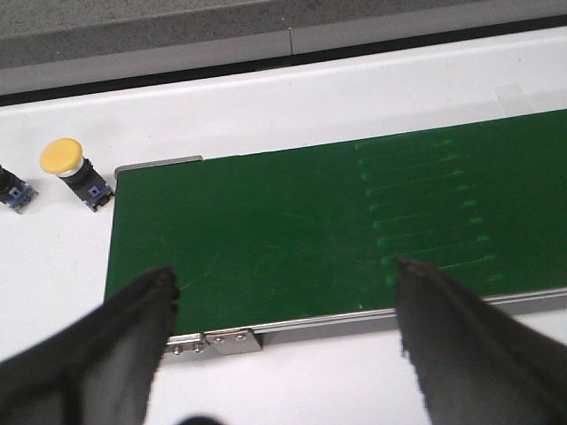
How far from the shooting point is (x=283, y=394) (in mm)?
347

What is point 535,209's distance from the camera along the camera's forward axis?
0.331 metres

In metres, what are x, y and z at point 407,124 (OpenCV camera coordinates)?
(0.132, -0.073, 0.466)

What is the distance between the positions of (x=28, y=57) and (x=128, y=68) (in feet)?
0.333

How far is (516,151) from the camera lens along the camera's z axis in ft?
1.172

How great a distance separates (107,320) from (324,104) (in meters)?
0.433

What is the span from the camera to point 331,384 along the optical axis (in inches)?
13.66

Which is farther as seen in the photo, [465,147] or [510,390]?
[465,147]

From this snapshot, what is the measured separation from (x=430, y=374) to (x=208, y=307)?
241 mm

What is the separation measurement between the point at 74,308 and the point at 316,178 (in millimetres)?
250

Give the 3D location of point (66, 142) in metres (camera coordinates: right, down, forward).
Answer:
(-0.200, -0.046, 0.401)

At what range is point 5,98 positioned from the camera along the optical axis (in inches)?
21.41

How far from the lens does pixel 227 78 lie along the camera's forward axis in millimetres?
522

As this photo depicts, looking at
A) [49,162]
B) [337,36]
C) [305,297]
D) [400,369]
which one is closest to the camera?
[305,297]

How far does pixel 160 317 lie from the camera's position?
0.335 ft

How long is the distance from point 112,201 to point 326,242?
0.244m

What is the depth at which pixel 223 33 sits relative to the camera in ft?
1.531

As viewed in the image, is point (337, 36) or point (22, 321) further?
point (337, 36)

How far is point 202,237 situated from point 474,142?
0.238m

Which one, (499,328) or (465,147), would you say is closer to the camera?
(499,328)

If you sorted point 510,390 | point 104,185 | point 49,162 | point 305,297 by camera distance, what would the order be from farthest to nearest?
point 104,185 > point 49,162 > point 305,297 > point 510,390

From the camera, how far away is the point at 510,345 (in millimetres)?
73

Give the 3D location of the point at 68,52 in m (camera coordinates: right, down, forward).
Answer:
(-0.232, -0.151, 0.471)
